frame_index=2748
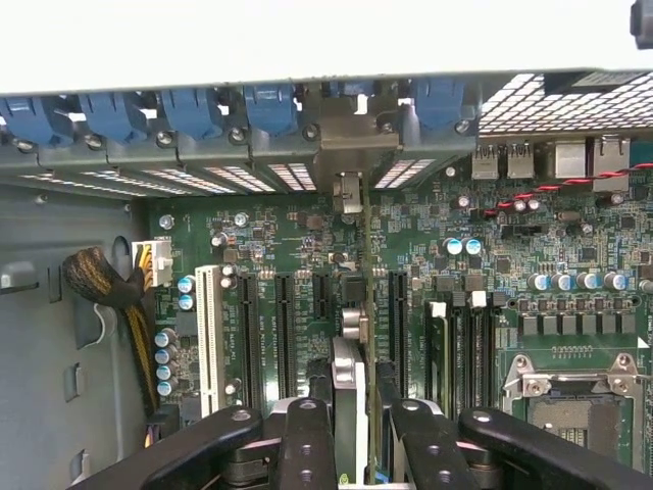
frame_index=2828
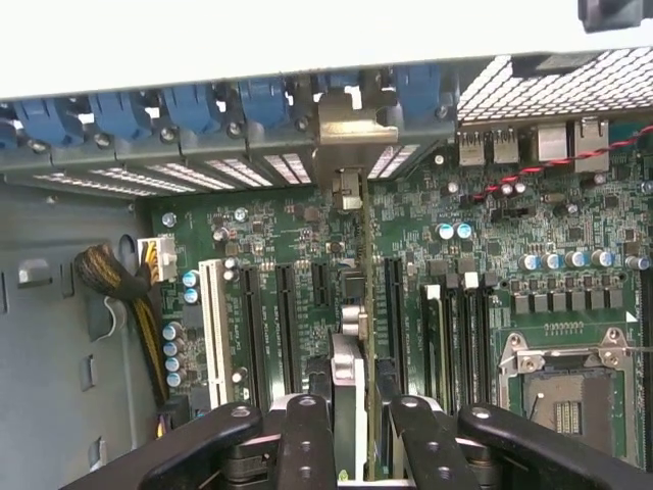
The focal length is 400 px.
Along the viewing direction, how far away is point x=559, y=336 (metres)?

~0.23 m

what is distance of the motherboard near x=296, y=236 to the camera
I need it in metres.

~0.23 m

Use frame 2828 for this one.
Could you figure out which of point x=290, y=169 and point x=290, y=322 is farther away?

point x=290, y=322

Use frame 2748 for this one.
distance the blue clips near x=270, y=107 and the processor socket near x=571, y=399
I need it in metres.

~0.22 m

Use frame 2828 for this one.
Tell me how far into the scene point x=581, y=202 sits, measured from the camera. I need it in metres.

~0.22 m

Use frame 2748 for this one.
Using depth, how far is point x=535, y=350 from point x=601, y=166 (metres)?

~0.10 m

